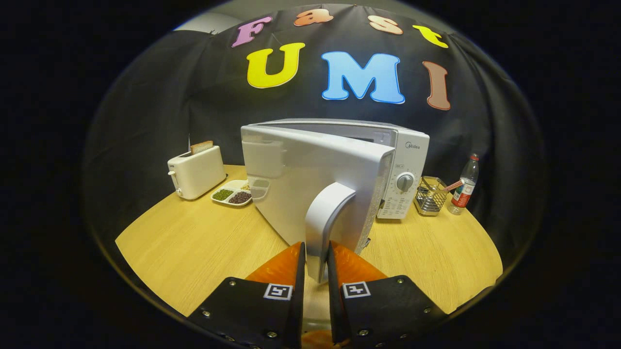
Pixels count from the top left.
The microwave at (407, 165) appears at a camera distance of 27.1 centimetres.
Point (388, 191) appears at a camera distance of 31.1 centimetres.
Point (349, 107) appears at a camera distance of 58.3 centimetres.
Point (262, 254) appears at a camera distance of 26.6 centimetres.
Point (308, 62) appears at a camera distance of 51.3 centimetres.
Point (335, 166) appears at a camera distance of 12.4 centimetres.
